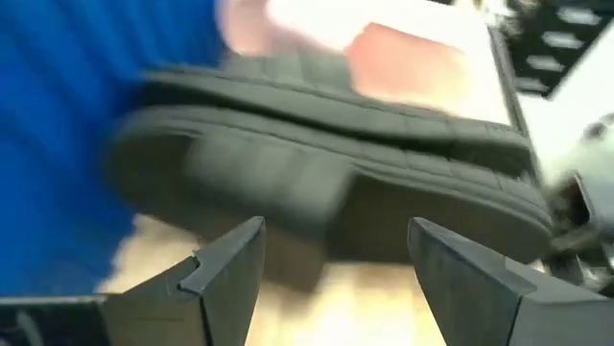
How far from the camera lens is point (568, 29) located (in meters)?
0.494

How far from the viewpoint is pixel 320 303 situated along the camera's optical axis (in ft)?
0.715

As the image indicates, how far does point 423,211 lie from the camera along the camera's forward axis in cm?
18.4

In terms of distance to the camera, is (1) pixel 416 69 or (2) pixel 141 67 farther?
(1) pixel 416 69

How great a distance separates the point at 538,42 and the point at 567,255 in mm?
460

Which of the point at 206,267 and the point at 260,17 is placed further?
the point at 260,17

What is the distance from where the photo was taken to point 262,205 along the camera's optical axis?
15.6 centimetres

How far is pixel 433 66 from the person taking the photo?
11.04 inches

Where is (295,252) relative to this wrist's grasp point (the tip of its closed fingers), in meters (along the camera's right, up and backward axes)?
(-0.018, -0.022, -0.058)

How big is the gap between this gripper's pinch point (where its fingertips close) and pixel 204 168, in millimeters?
87

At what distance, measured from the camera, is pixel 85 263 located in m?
0.201

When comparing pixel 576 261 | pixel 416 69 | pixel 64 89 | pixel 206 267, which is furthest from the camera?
pixel 416 69

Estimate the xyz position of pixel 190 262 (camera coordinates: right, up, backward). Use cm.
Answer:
(-2.7, -2.0, -7.1)

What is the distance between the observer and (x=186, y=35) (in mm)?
254

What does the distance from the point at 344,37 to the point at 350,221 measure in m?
0.156

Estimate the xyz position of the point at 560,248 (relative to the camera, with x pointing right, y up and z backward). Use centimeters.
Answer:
(17.5, -5.0, -21.4)

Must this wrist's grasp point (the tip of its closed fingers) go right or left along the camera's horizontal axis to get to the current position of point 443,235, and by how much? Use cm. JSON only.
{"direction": "right", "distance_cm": 2.8}

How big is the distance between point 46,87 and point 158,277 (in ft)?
0.488

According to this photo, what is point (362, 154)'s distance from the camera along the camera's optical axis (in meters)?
0.176

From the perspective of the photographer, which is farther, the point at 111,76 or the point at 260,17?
the point at 260,17

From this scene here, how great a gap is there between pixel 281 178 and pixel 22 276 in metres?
0.144

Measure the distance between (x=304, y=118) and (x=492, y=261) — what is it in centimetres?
12.7

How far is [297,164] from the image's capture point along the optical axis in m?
0.162

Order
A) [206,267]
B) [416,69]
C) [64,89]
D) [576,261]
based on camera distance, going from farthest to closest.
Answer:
[416,69], [576,261], [64,89], [206,267]

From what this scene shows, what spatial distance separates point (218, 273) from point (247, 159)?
102 mm

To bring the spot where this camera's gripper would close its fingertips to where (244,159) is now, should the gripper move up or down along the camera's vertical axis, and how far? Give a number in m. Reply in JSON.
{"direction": "up", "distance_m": 0.028}

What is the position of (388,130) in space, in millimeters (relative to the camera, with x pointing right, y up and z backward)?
(45, 26, -181)
